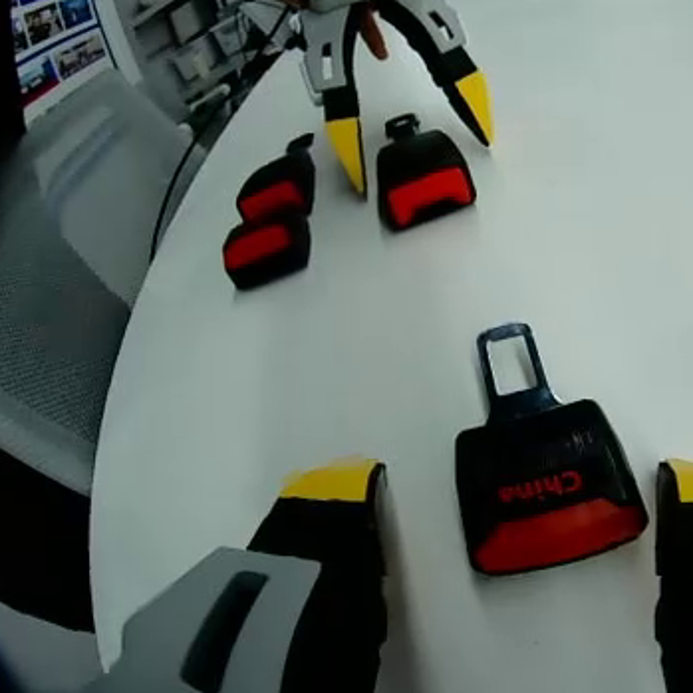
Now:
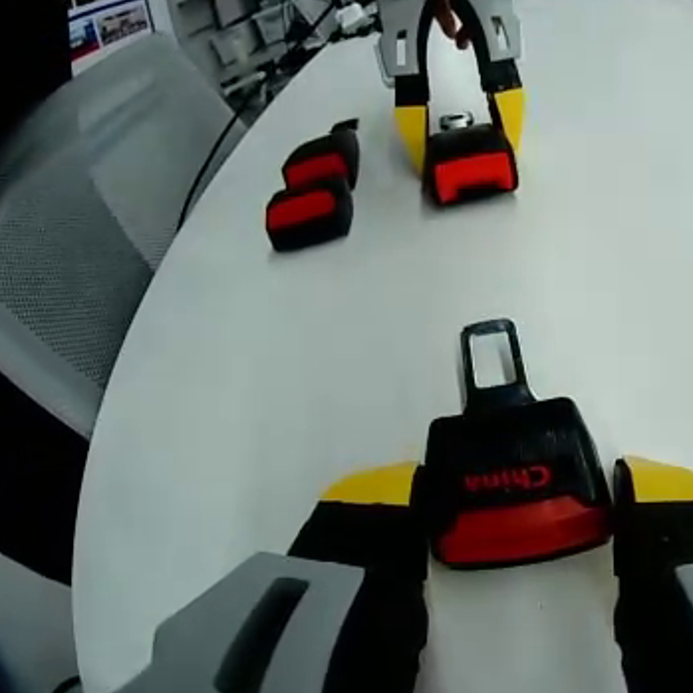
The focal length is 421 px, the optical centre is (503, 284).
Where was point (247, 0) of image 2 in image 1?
[203, 14]
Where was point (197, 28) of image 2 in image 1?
[156, 49]
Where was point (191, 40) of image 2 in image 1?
[151, 62]
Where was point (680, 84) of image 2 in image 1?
[644, 61]
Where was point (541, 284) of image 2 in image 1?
[507, 305]
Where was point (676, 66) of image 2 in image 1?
[639, 42]
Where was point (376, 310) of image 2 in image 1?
[341, 348]
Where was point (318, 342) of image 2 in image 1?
[287, 387]
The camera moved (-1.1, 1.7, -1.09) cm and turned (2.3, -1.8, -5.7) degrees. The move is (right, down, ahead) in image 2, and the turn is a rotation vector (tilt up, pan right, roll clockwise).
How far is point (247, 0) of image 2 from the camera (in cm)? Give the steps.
In image 1: (203, 14)
Lens distortion: too large to triangulate
Estimated depth ~ 205.3 cm
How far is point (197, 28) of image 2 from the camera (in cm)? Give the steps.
In image 1: (156, 49)
Lens distortion: too large to triangulate
Estimated depth ~ 181.0 cm
